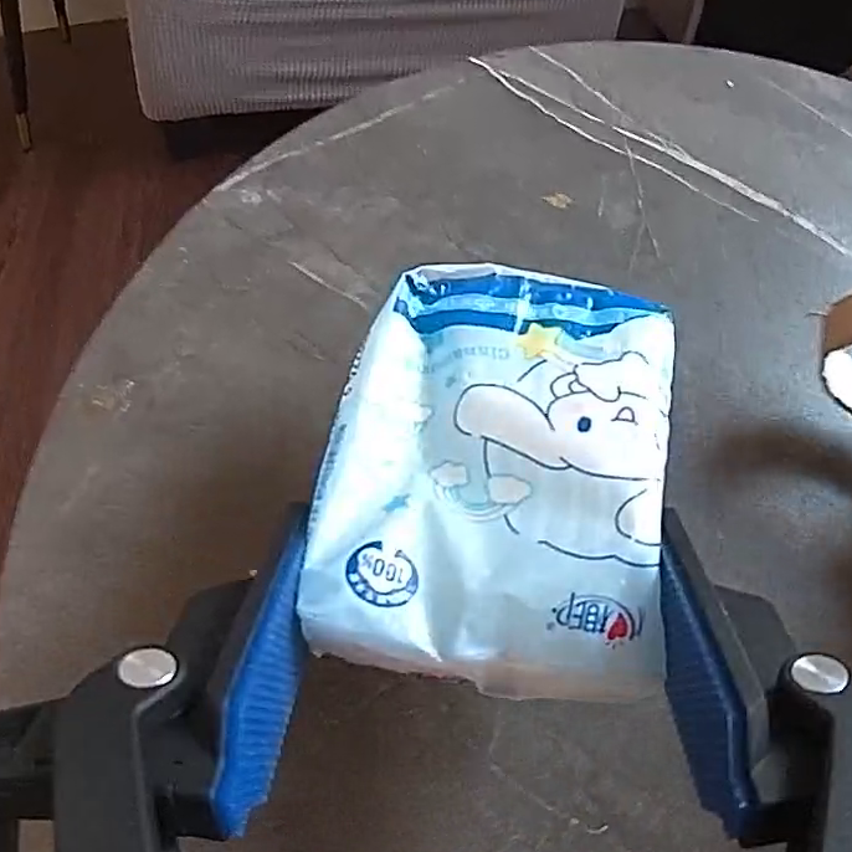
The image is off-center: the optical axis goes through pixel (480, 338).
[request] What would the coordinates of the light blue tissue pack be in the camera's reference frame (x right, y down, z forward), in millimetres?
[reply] 0, 30, 107
